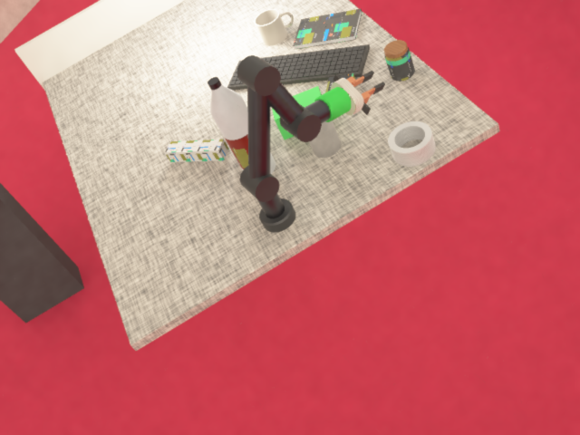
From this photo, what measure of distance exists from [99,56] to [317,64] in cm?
95.0

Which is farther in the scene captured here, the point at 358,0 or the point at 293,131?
the point at 358,0

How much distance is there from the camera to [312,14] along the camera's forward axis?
7.777ft

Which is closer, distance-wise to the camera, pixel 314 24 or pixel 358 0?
pixel 314 24

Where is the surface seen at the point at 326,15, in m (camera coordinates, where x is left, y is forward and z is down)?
(-0.116, 2.308, -0.636)

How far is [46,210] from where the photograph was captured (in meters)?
3.263

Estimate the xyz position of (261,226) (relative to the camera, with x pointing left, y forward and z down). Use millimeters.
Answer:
(71, 1827, 22)

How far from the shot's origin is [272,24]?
227.8 centimetres

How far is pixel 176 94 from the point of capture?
7.677 ft

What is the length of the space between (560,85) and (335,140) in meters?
1.207

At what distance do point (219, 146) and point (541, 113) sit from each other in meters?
1.256

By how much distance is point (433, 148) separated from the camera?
177.6 cm

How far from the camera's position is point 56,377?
8.533 feet

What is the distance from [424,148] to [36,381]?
5.530 feet

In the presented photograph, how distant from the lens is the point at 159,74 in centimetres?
245.4

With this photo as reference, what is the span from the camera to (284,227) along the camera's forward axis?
5.838 ft

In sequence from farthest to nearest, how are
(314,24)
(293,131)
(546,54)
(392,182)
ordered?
(546,54), (314,24), (392,182), (293,131)

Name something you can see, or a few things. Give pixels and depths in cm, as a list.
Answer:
- bottle [232, 120]: 178.8 cm
- jar [399, 61]: 194.2 cm
